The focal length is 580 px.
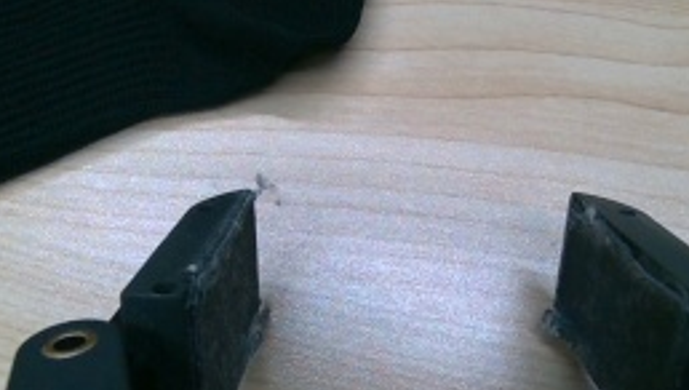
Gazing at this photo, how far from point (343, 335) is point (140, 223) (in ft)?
0.153

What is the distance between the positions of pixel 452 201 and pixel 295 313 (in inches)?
1.51

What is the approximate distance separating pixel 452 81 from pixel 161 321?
3.58 inches

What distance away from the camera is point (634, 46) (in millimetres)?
137

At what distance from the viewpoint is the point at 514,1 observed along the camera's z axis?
146mm

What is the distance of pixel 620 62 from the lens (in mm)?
135

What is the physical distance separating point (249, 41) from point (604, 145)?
84 mm

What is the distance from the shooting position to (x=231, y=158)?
12.3 cm

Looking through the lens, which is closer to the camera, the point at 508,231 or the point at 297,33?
the point at 508,231

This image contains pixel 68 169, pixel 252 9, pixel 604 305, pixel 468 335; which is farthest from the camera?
pixel 252 9

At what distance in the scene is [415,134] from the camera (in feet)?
0.410

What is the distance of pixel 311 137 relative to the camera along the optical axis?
12.5 centimetres

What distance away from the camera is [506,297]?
0.347ft

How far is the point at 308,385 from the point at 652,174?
0.082m

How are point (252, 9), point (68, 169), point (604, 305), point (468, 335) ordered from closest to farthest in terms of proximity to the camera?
point (604, 305) → point (468, 335) → point (68, 169) → point (252, 9)

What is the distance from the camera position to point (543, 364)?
9.9 cm

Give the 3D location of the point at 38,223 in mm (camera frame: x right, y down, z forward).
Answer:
(-61, 6, 117)

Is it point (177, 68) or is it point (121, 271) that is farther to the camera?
point (177, 68)

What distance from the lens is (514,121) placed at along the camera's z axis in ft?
0.415

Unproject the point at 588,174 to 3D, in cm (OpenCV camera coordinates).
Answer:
(5.1, -0.4, 11.9)

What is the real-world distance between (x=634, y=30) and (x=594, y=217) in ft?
0.264

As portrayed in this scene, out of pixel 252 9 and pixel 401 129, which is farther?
pixel 252 9

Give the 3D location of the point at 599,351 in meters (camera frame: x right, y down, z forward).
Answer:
(0.036, 0.022, 0.079)
